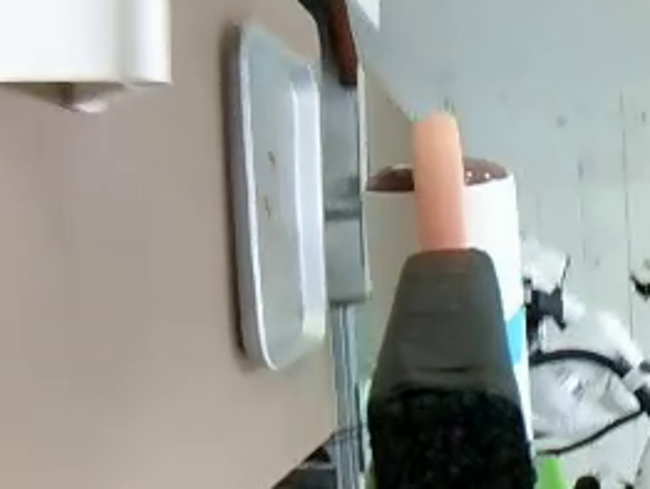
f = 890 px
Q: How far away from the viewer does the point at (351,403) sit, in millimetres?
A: The depth is 2354 millimetres.
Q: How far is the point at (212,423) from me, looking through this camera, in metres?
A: Approximately 0.815 metres.
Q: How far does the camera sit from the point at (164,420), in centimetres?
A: Around 70.6 centimetres.
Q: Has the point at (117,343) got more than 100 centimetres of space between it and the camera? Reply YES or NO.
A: NO
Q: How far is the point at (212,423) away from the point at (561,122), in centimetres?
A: I'd say 368.3 centimetres.
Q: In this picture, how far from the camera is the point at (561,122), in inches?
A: 165.3 inches, roughly.
